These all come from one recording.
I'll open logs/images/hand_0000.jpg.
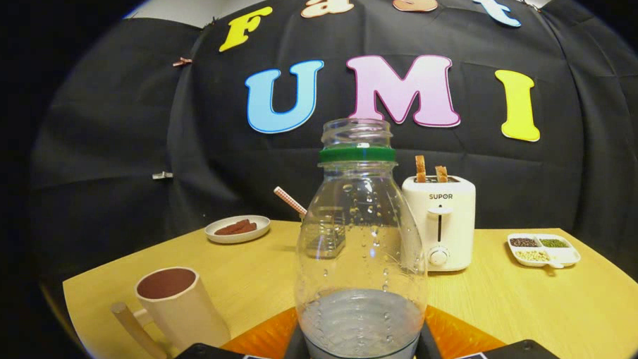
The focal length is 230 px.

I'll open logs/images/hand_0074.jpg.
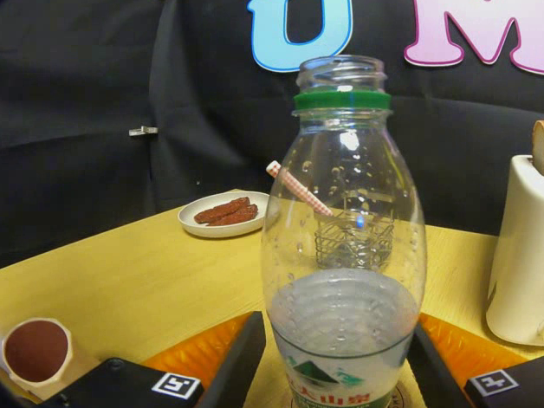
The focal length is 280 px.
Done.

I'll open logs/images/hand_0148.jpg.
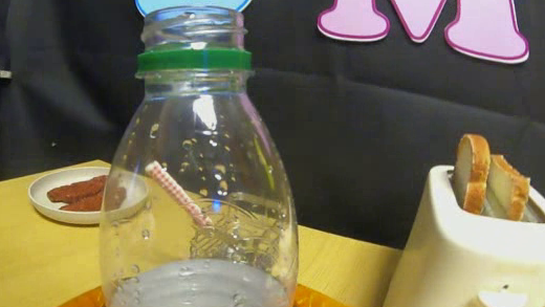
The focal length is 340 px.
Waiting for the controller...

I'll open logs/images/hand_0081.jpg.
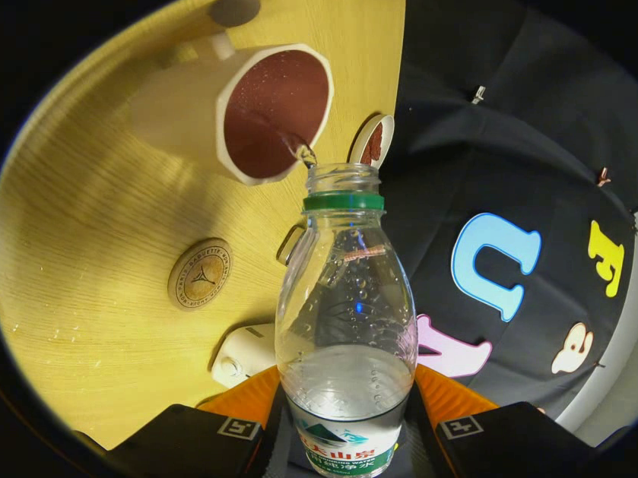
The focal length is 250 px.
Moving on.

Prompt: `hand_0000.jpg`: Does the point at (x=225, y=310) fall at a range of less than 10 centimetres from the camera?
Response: no

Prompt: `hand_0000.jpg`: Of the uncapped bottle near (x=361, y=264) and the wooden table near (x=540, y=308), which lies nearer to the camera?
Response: uncapped bottle

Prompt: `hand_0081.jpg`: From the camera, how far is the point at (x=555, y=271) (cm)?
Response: 52.8

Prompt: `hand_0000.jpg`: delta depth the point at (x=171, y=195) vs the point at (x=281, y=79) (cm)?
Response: 22.0

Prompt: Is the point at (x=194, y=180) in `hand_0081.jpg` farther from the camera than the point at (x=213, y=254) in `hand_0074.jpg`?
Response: no

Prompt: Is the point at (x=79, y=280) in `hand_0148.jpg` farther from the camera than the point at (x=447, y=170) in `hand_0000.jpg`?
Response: no

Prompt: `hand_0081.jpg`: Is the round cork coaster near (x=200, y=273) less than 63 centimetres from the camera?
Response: yes

